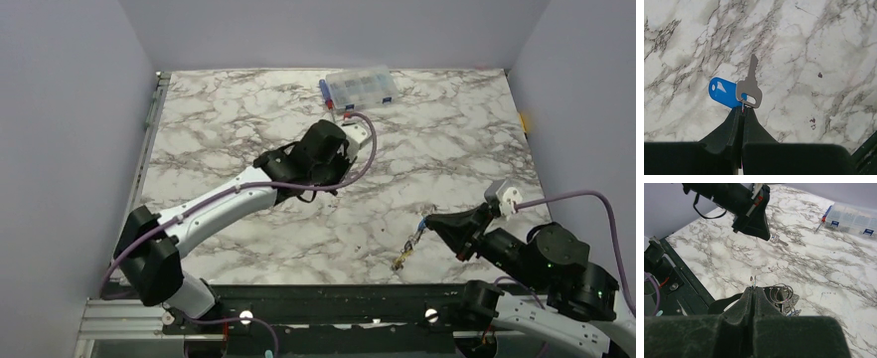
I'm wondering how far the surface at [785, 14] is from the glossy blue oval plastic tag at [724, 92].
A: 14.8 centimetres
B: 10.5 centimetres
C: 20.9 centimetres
C
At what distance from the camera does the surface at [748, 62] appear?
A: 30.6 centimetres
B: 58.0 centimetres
A
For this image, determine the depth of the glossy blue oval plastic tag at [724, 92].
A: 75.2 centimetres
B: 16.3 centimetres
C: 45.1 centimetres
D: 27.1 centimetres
B
